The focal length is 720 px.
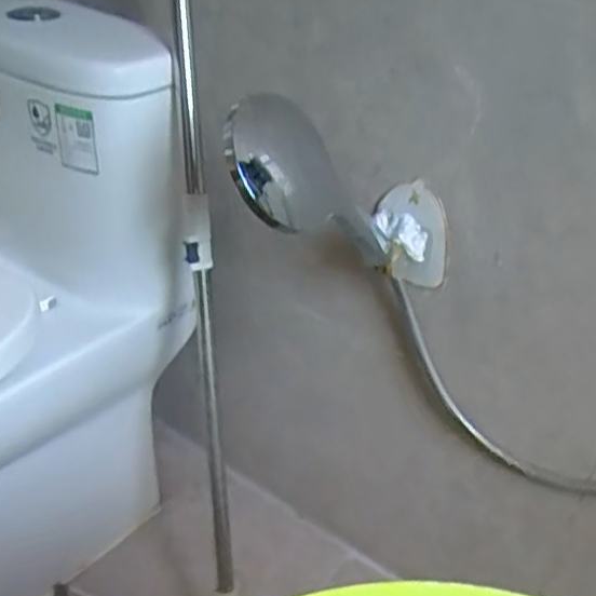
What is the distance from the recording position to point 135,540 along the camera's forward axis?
3.259ft

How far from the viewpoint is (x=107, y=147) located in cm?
77.3

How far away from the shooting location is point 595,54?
1.946 feet

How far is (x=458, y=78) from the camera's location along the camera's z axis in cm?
66.2

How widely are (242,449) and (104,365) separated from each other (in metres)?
0.31

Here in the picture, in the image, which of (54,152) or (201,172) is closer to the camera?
(54,152)

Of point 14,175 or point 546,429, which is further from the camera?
point 14,175

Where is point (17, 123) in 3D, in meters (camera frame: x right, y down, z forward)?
(-0.292, -0.182, 0.754)

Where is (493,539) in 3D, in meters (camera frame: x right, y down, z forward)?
(0.232, 0.286, 0.850)

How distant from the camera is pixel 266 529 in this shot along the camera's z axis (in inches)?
40.25

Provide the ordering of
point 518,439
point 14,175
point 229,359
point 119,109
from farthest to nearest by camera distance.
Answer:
point 229,359, point 14,175, point 518,439, point 119,109

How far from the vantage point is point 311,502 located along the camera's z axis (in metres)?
1.01

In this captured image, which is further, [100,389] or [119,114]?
[100,389]

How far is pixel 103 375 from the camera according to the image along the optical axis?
2.658ft

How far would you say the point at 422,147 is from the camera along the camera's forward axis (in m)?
0.71

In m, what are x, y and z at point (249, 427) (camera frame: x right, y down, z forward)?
(-0.068, 0.183, 1.023)

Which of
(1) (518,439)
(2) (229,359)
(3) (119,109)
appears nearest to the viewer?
(3) (119,109)

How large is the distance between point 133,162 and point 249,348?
0.30 metres

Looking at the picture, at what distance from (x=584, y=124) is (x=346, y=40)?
0.27 metres

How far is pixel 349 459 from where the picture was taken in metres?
0.95

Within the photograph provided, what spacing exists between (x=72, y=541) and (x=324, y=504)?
331 millimetres

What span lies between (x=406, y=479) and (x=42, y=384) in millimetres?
448

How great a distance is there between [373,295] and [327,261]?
0.236 ft
